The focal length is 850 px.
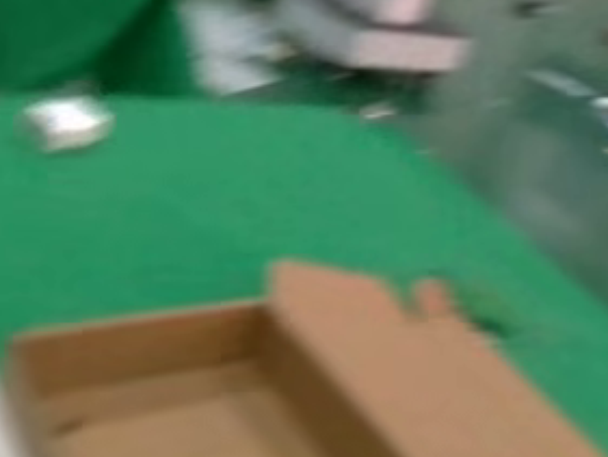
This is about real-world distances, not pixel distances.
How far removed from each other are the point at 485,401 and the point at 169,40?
3.250ft

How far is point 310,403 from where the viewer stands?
0.554 metres

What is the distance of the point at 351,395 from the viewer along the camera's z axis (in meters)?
0.528

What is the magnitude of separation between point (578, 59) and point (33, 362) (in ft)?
15.309

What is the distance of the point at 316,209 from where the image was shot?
0.855 meters

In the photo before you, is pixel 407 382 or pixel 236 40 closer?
pixel 407 382

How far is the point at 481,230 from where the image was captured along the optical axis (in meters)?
0.918

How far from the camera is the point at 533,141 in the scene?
11.340 feet

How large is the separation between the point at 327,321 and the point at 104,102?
0.429m

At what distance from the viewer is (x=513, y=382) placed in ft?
2.230

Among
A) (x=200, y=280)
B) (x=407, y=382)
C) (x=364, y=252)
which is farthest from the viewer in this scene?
(x=364, y=252)

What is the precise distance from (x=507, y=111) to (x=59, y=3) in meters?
2.681

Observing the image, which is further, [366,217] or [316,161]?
[316,161]

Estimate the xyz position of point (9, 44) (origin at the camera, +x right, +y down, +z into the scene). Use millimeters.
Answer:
(-446, -280, 1320)

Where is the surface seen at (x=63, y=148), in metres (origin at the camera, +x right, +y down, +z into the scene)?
(-0.220, -0.074, 0.799)

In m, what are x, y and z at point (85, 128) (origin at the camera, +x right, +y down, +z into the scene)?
(-0.202, -0.093, 0.805)

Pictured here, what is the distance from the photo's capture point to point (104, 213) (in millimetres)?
732

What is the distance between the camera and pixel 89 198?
745 millimetres

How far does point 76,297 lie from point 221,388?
133 mm

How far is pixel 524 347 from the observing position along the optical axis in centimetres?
74.3

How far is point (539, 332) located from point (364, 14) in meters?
2.795

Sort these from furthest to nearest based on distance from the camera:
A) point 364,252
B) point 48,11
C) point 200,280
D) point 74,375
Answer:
1. point 48,11
2. point 364,252
3. point 200,280
4. point 74,375
